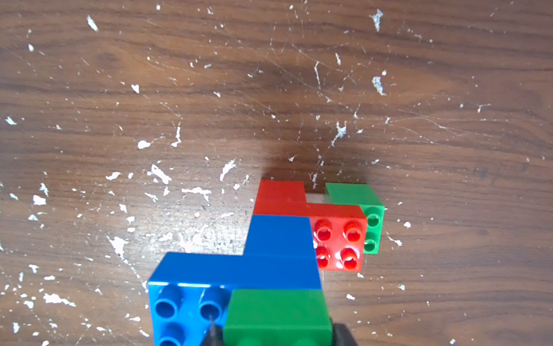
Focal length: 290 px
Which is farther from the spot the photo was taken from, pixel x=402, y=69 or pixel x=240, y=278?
Pixel x=402, y=69 sits farther back.
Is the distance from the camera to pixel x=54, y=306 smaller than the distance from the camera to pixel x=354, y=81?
No
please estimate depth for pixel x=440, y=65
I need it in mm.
Roughly 194 mm.
